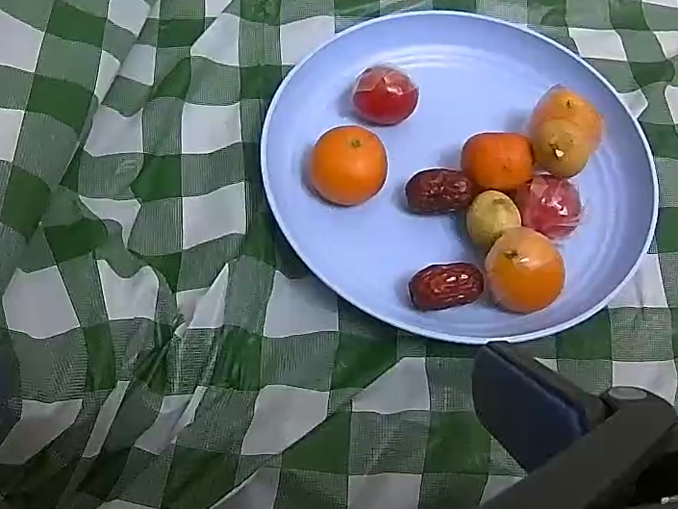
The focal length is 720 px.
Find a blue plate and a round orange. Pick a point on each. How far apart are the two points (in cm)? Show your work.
Blue plate: at (483, 70), depth ≈ 38.4 cm
Round orange: at (349, 166), depth ≈ 33.2 cm
Difference in the image plane ≈ 10.1 cm
Depth difference = 38.4 − 33.2 = 5.2 cm
Straight-line distance = √(difference in the image plane² + depth difference²) = √(10.1² + 5.2²) = 11.4 cm
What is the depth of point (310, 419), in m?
0.28
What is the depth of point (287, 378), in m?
0.29
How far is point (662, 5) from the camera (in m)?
0.42
